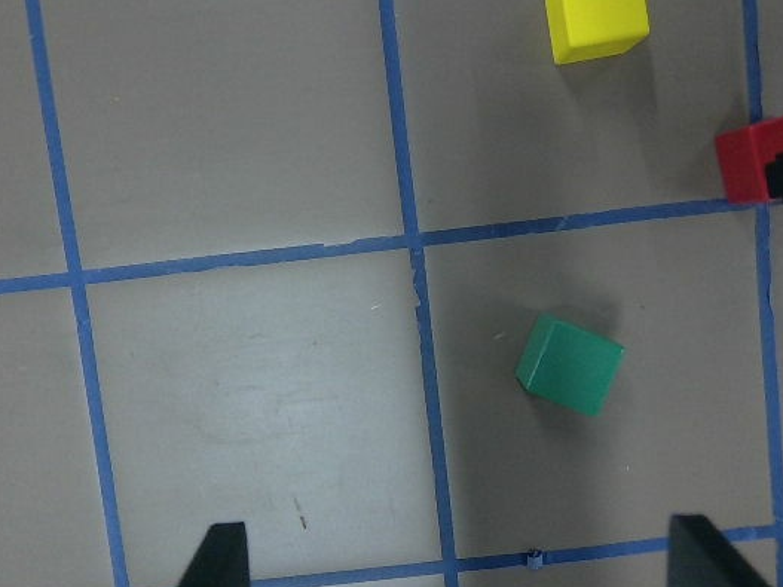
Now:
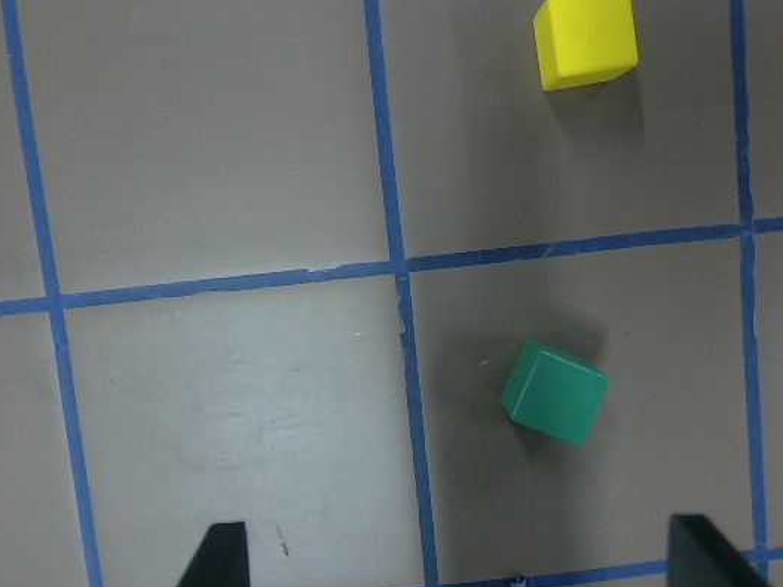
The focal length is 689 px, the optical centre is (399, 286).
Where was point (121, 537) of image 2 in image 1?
[141, 509]
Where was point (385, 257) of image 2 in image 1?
[400, 232]
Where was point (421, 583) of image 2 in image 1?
[438, 556]
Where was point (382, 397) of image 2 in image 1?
[398, 371]
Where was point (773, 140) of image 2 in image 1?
out of view
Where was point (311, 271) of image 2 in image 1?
[326, 245]
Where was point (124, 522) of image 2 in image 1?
[144, 495]
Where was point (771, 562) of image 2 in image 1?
out of view
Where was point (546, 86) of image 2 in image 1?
[557, 60]
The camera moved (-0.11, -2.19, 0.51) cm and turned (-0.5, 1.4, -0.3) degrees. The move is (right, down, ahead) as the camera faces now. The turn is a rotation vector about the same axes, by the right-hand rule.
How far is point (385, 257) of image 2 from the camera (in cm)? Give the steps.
Match in image 1: (400, 232)
Lens distortion: small
Corrected for the turn = (400, 232) rotated by (0.5, -1.4, 0.3) degrees = (383, 226)
Disparity in y = 226 - 257 = -31 px
Pixels from centre = 226 - 286 = -60 px
Depth = (focal length * move down - pixels from centre * move ahead) / disparity = (689 * (-2.19) - (-60) * 0.51) / (-31) = (-1508.91 - (-30.6)) / (-31) = -1478.31 / (-31) = 47.7 cm
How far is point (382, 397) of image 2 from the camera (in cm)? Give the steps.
Match in image 1: (398, 371)
Lens distortion: small
Corrected for the turn = (398, 371) rotated by (0.5, -1.4, 0.3) degrees = (381, 365)
Disparity in y = 365 - 397 = -32 px
Pixels from centre = 365 - 286 = 79 px
Depth = (focal length * move down - pixels from centre * move ahead) / disparity = (689 * (-2.19) - 79 * 0.51) / (-32) = (-1508.91 - 40.29) / (-32) = -1549.2 / (-32) = 48.4 cm
